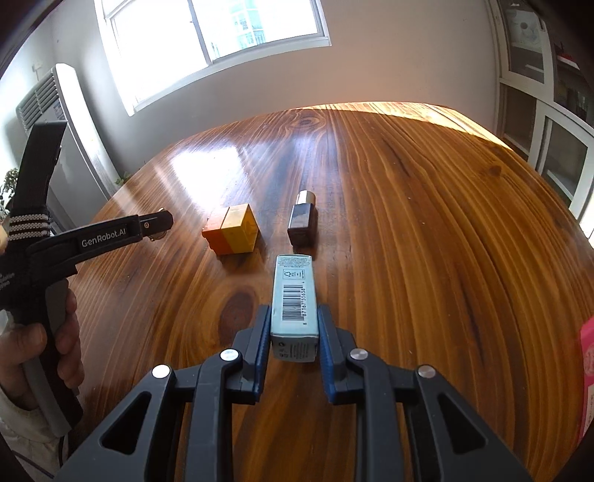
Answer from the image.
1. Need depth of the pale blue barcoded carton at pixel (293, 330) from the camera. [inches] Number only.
4.0
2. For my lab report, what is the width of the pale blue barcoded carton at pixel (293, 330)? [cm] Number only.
2.2
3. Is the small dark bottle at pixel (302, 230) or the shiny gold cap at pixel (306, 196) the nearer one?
small dark bottle
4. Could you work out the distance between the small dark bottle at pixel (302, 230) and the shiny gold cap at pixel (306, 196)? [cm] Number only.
4.8
